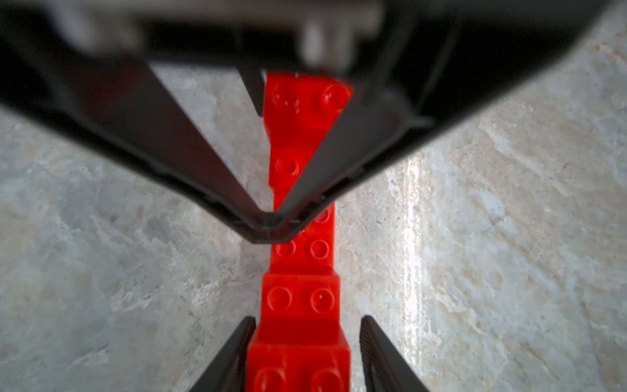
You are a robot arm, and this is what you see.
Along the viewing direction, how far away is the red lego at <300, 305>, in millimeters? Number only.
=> 79
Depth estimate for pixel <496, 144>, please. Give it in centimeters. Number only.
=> 15.9
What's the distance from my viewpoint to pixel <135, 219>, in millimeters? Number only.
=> 145
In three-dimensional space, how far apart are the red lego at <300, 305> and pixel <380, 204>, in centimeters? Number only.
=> 9.4
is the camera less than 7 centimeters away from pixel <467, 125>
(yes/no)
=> No.
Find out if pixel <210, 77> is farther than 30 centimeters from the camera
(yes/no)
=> No.
